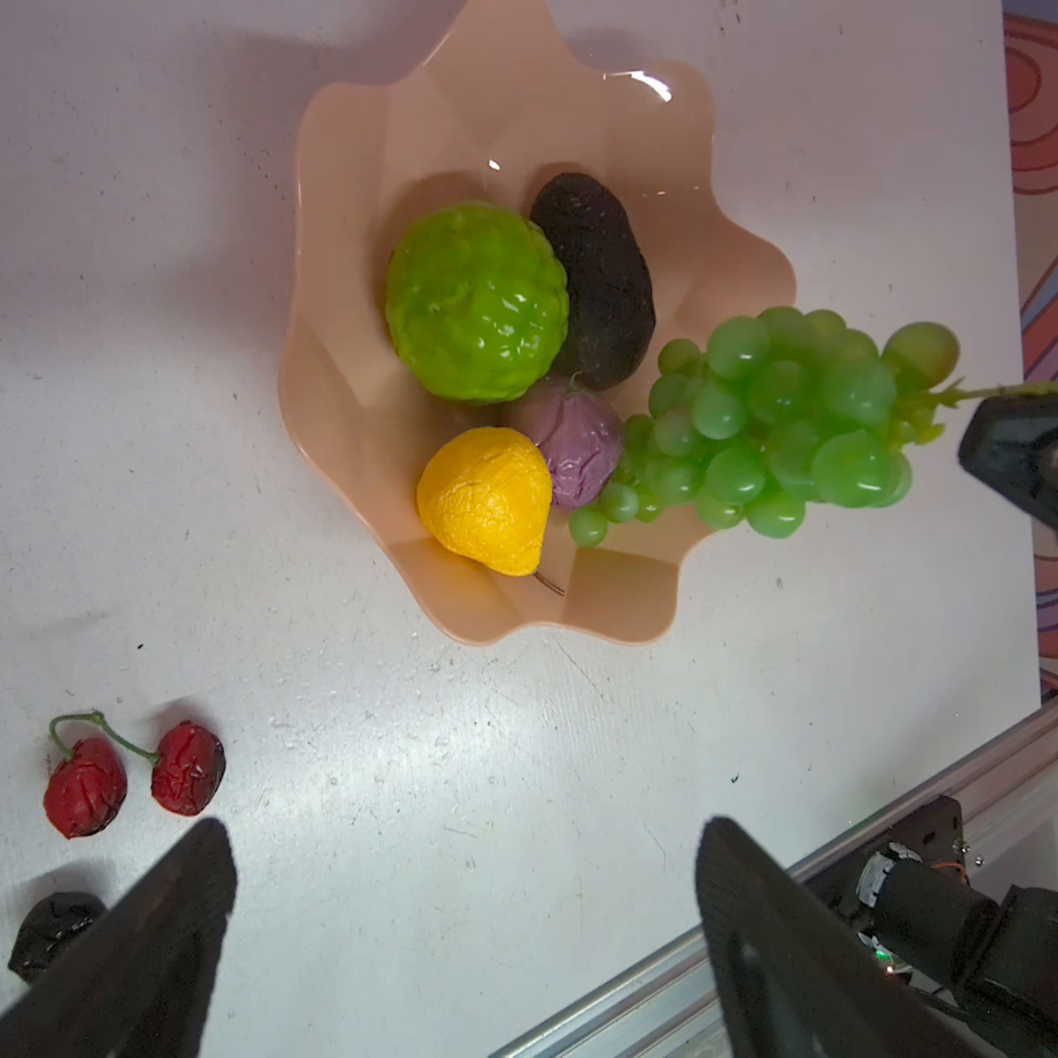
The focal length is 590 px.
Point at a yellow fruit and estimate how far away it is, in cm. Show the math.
Pixel: (488, 499)
Endpoints: (418, 483), (550, 511)
Apparent size = √((550 − 418)² + (511 − 483)²) = 135 px
Physical size ≈ 5.4 cm
Distance = focal length × physical size / apparent size = 590 × 5.4 / 135 = 23.6 cm
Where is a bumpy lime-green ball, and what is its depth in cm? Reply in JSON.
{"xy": [477, 302], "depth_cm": 22.0}
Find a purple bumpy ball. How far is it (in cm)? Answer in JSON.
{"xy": [574, 443], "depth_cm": 25.4}
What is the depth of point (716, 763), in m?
0.377
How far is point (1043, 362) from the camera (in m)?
0.538
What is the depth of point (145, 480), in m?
0.243
